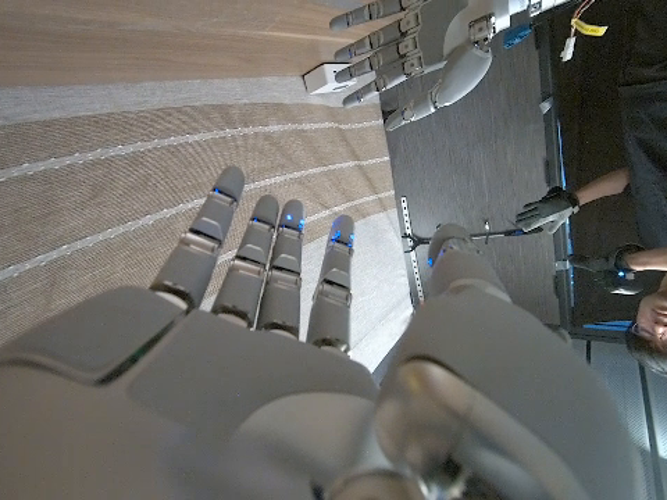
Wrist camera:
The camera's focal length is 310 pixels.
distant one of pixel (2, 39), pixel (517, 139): pixel (517, 139)
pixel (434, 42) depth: 14.6 inches
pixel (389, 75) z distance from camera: 16.3 inches
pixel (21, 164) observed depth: 13.9 inches
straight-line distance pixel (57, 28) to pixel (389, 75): 15.1 inches
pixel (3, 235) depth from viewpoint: 13.2 inches
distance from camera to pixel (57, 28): 12.1 inches
